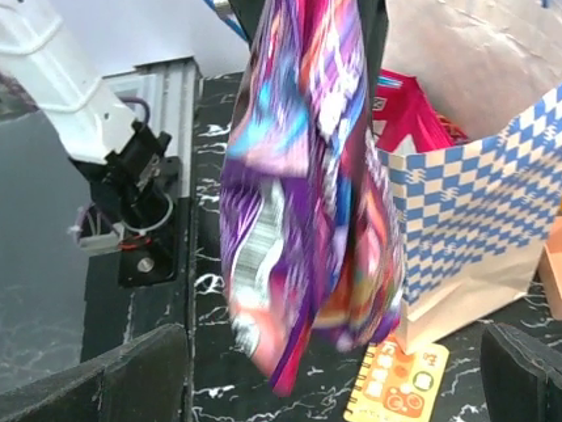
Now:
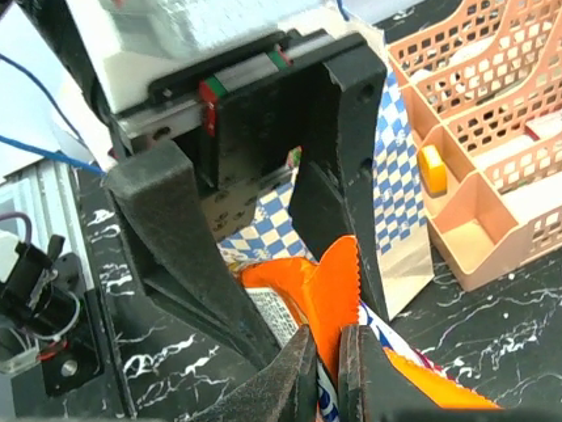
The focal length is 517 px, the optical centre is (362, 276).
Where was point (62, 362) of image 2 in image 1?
[140, 257]
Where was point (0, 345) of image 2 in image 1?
[88, 222]
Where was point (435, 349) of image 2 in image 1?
hidden
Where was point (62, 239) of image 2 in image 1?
[171, 139]
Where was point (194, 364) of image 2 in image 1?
hidden
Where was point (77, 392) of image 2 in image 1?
[146, 290]
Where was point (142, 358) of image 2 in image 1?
[215, 278]
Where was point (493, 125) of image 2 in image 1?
out of view
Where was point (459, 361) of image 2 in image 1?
hidden
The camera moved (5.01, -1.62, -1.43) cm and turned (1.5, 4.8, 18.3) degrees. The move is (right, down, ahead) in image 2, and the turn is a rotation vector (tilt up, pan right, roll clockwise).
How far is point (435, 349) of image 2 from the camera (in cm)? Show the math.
In image 1: hidden, so can't triangulate
Depth ≈ 55.1 cm
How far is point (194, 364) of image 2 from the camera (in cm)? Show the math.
In image 1: hidden, so can't triangulate
Depth ≈ 59.1 cm
